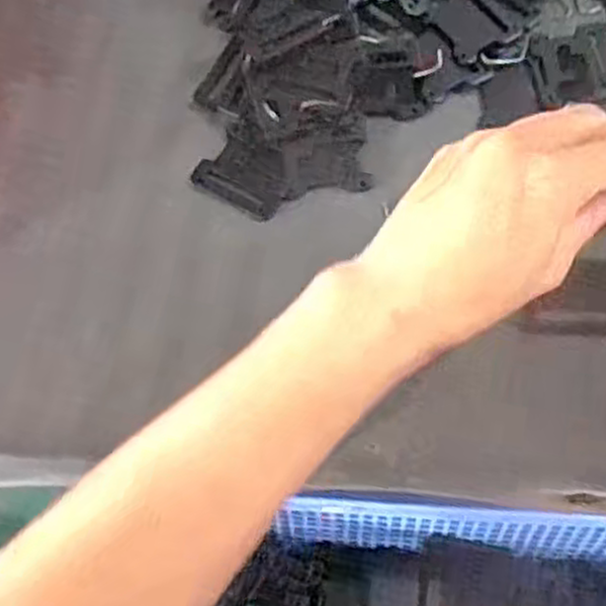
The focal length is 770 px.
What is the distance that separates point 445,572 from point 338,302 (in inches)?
9.14

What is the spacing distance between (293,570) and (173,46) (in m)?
0.312

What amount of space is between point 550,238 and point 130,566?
0.180m

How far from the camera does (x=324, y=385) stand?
27.0cm

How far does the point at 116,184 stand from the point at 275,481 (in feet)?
0.717

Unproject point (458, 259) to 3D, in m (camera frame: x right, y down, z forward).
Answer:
(0.054, -0.015, 0.266)

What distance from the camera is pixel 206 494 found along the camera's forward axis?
0.261 meters

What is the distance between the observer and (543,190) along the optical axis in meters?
0.262

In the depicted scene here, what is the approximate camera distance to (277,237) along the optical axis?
0.415 metres

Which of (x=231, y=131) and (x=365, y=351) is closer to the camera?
(x=365, y=351)

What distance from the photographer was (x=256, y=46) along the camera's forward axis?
42.0 cm

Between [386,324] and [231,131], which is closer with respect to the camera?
[386,324]

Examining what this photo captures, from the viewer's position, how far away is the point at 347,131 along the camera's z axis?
1.362 feet

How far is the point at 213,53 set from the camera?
0.453 m

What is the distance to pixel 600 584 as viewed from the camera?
0.432m

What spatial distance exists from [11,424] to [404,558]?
8.76 inches

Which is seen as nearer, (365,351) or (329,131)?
(365,351)

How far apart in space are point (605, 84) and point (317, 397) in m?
0.265

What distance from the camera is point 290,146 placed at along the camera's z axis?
415 mm

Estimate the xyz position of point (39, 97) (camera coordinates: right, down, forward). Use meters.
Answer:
(-0.150, -0.118, 0.451)

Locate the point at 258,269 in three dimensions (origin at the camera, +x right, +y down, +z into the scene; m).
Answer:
(-0.023, -0.018, 0.413)
